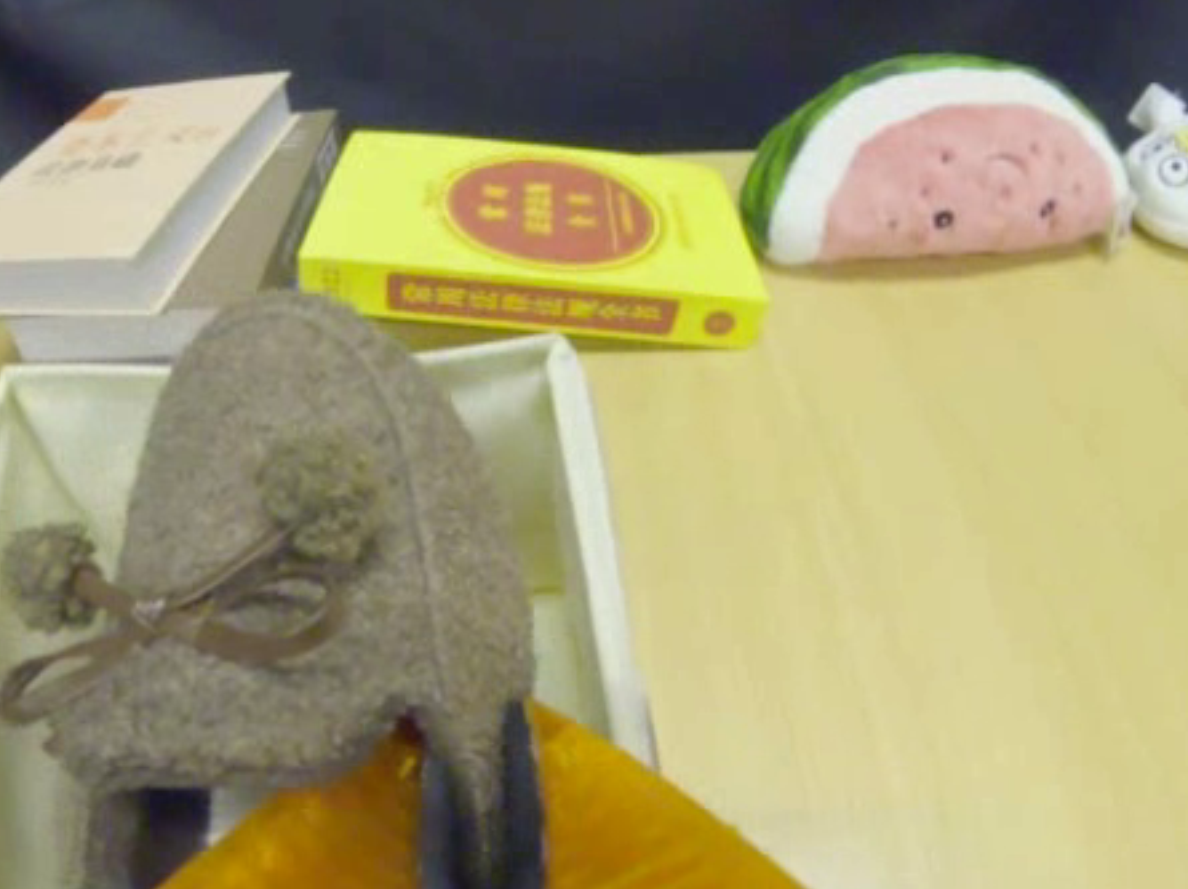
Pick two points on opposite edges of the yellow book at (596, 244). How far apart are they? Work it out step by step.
Physical size: about 26.6 cm
Opposite edges: (314, 216), (755, 260)
Size in the image = sqrt((755 - 314)^2 + (260 - 216)^2) = 443 px
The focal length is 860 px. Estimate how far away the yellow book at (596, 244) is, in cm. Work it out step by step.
Depth = focal length * physical size / size in the image = 860 * 26.6 / 443 = 51.6 cm
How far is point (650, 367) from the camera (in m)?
0.496
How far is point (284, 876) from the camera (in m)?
0.083
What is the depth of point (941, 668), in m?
0.302
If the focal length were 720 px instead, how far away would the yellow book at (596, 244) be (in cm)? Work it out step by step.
Depth = focal length * physical size / size in the image = 720 * 26.6 / 443 = 43.2 cm
